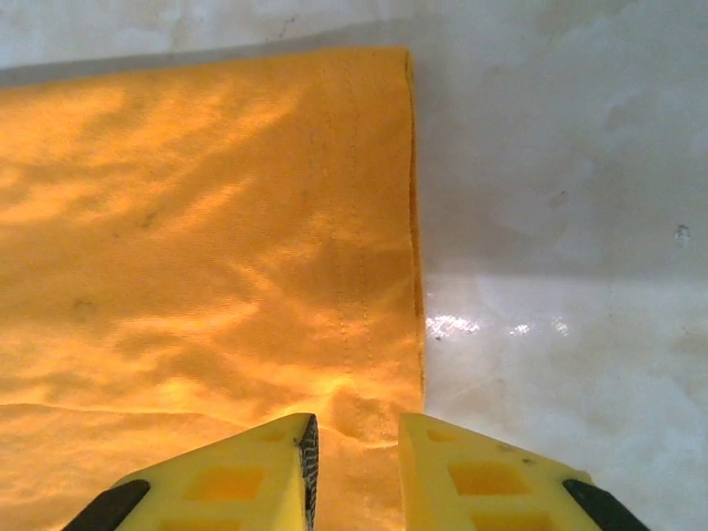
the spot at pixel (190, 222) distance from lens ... 131 mm
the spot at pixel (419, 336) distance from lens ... 133 mm
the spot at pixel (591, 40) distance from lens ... 101 mm
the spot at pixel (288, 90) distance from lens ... 113 mm
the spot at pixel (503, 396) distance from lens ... 138 mm
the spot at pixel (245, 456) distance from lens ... 71 mm
